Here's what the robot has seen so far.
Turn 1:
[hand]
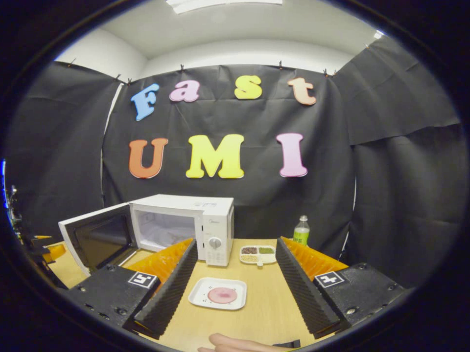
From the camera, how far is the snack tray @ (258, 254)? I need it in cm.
60.2 cm

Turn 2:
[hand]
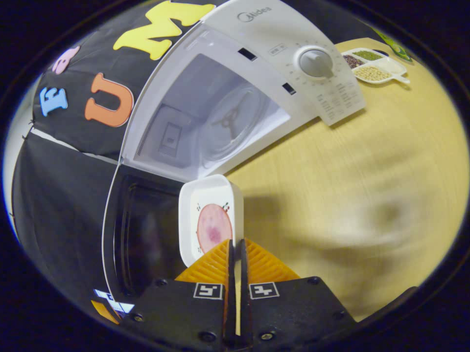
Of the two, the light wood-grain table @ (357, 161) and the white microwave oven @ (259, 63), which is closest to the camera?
The white microwave oven

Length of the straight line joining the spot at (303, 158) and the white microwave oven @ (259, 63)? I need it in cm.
17.0 cm

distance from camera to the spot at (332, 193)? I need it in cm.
17.9 cm

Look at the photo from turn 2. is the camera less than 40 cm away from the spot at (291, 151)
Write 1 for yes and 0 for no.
1

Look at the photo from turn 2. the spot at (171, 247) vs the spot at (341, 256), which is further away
The spot at (171, 247)

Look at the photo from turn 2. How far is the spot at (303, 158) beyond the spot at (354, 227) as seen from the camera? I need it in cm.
8.9 cm

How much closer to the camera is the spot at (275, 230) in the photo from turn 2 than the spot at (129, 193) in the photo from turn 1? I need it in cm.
61.5 cm

